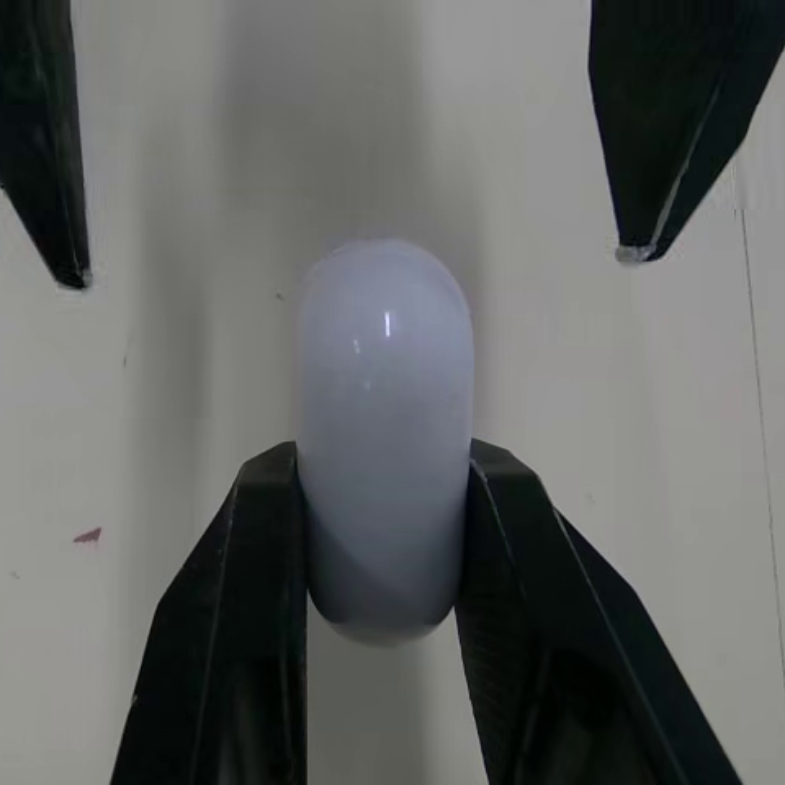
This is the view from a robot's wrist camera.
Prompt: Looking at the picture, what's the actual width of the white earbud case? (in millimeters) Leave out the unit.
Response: 20

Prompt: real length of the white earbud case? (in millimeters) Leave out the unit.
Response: 49

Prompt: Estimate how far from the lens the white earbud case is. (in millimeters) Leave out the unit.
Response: 70

